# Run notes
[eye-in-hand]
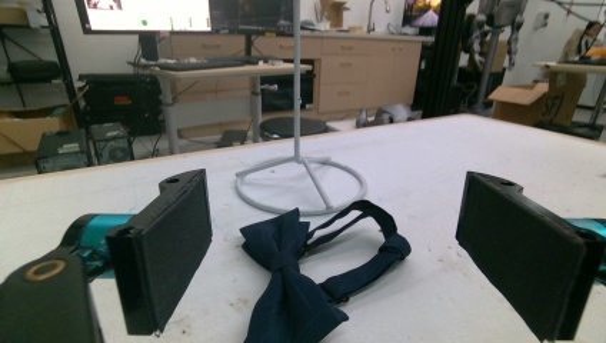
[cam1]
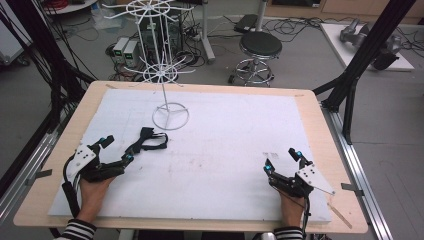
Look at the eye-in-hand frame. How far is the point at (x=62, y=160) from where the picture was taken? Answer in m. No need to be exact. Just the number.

1.20

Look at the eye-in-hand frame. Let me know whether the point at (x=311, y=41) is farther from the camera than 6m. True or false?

False.

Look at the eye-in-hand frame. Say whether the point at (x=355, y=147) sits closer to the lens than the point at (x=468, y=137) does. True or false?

True.

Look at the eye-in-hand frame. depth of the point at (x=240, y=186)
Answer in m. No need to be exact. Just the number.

0.32

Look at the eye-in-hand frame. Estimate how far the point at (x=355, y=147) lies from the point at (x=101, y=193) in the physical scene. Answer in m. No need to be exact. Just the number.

0.31

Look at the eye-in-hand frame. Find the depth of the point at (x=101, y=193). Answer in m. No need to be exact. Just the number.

0.30

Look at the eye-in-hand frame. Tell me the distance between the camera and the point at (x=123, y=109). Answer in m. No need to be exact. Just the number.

2.45

